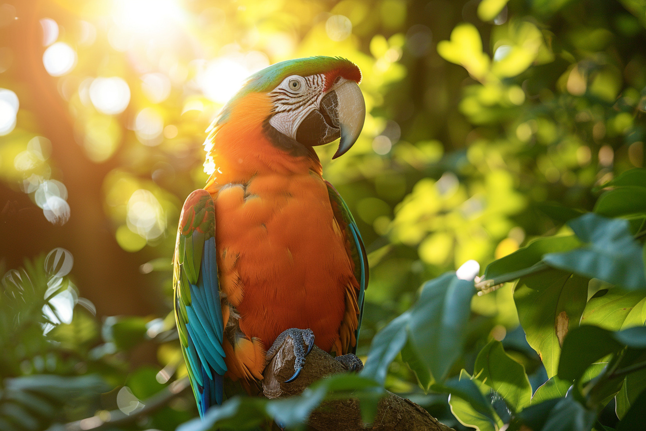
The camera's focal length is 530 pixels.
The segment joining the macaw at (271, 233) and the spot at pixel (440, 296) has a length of 19.4 cm.
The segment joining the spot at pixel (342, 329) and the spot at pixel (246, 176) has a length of 16.8 cm.
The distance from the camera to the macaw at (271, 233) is 44.1 cm.
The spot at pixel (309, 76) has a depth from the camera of 50.7 cm.
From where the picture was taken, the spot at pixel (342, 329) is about 49.9 cm away.
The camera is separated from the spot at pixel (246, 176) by 47.6 cm.
